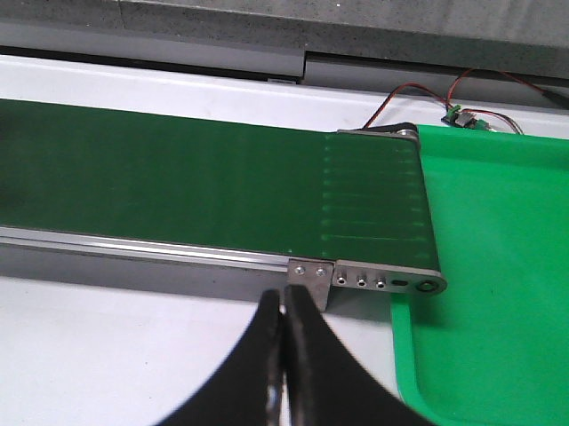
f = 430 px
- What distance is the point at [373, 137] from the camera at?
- approximately 15.3 inches
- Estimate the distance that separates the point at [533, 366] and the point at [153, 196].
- approximately 12.3 inches
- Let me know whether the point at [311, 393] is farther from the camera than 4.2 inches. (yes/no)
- no
